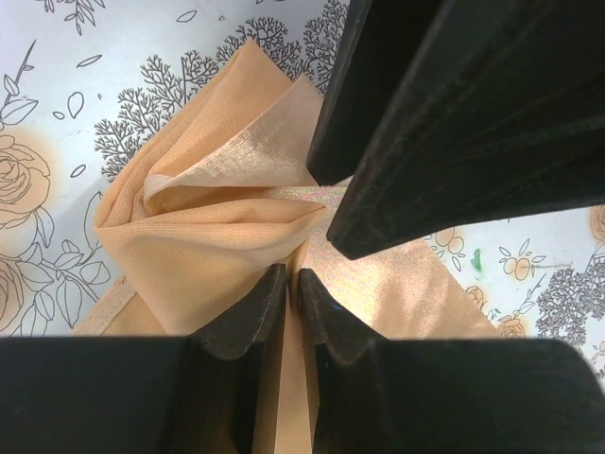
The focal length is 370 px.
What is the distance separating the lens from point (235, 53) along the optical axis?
0.13 m

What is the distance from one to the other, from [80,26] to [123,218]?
6.7cm

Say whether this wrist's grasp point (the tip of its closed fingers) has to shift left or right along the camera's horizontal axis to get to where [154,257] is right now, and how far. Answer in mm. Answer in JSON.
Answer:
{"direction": "left", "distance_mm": 42}

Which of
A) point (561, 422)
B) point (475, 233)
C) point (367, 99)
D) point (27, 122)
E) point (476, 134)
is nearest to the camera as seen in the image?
point (561, 422)

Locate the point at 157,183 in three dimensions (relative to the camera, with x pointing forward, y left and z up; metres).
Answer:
(0.108, 0.040, 0.013)

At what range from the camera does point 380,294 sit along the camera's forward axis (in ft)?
0.55

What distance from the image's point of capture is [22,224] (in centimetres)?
12.3

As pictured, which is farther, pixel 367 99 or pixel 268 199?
pixel 268 199

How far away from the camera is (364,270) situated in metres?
0.16

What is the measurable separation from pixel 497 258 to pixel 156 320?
6.85 inches

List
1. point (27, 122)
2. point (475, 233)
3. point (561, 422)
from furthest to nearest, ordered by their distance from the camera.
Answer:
point (475, 233)
point (27, 122)
point (561, 422)

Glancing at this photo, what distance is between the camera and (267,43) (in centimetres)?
14.2

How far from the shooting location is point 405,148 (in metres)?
0.07

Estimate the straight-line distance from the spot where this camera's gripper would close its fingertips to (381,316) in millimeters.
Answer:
52

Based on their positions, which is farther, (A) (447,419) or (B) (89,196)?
(B) (89,196)

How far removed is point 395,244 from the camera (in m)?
0.09

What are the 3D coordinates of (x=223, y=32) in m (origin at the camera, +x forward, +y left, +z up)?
(0.136, 0.026, 0.073)

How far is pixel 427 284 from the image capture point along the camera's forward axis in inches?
6.93

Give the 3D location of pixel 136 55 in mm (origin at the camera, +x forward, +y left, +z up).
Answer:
(127, 55, 61)

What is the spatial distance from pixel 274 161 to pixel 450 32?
2.73 inches

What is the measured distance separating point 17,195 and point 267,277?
3.45 inches

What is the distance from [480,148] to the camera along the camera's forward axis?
68mm

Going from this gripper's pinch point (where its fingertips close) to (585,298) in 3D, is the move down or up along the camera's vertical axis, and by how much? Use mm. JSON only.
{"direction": "down", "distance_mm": 25}

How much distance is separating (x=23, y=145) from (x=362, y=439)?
13.4 centimetres

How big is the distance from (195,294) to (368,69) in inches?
3.46

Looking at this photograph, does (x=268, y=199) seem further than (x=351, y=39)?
Yes

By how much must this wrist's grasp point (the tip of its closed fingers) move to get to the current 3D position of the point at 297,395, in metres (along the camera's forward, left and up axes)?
(0.010, -0.002, -0.053)
